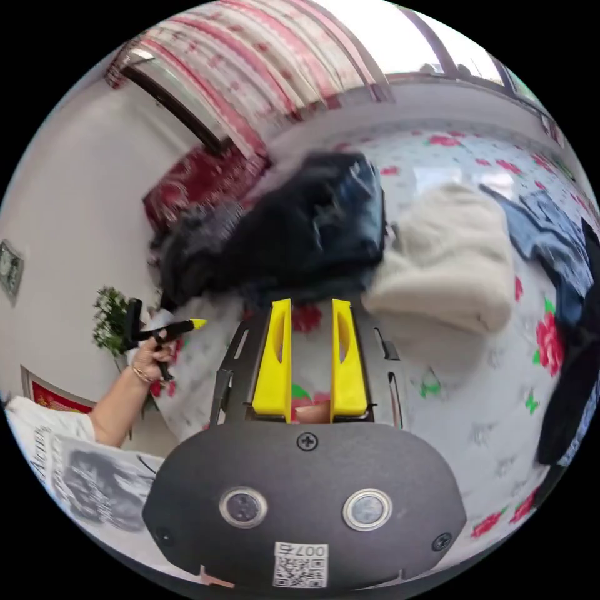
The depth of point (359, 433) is 4 centimetres.
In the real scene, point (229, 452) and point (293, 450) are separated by 2 centimetres, point to point.
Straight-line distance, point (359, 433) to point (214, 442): 5 centimetres.
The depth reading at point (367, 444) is 4 centimetres.
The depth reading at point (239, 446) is 4 centimetres.
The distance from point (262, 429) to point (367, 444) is 3 centimetres.
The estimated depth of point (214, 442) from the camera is 4 centimetres.
